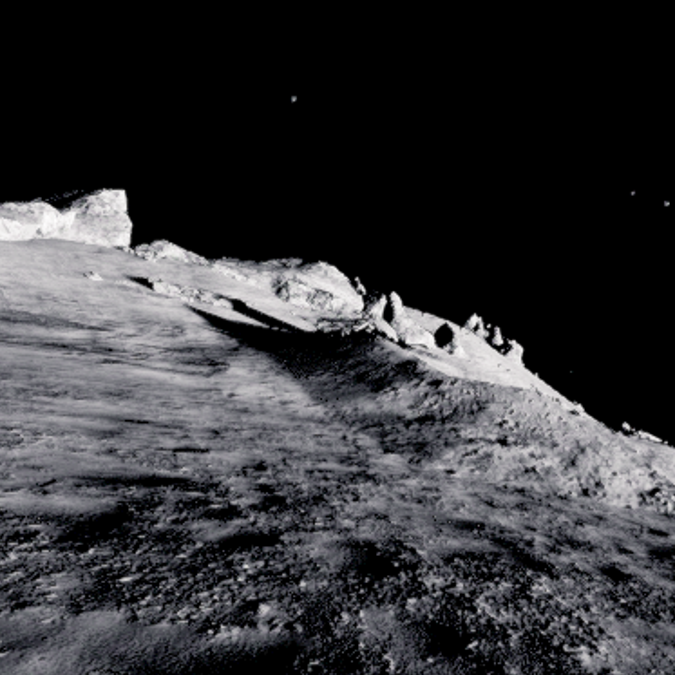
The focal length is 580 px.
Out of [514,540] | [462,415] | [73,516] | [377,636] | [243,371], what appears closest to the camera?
[377,636]

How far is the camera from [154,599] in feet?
10.2

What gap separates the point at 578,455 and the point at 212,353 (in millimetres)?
15167

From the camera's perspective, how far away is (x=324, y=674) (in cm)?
249

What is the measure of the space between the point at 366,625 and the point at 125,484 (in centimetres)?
346

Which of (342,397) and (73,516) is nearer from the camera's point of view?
(73,516)

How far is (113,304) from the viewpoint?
30.9 metres

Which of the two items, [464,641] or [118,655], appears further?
[464,641]

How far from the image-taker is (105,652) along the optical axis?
8.07ft

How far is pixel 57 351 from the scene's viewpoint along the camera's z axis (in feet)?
55.3

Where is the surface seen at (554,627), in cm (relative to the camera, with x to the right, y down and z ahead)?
(146, 196, 361)

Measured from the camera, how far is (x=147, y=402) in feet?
39.7

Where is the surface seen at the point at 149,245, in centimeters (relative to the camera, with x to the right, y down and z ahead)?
(-1550, -725, 5063)

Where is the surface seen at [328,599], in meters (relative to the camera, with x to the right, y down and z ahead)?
(-0.05, 1.66, 3.47)

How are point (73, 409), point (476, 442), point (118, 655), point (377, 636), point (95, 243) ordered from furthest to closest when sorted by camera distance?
point (95, 243) → point (476, 442) → point (73, 409) → point (377, 636) → point (118, 655)

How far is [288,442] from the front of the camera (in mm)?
11577

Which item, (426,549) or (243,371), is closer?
(426,549)

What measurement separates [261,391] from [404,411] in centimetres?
472

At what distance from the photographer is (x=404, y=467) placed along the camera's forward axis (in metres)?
11.9

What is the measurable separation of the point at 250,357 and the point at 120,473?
62.8 feet

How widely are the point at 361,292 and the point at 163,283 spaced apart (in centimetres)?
2565

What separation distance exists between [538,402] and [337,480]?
16.8 m

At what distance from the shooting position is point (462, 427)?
58.5 feet
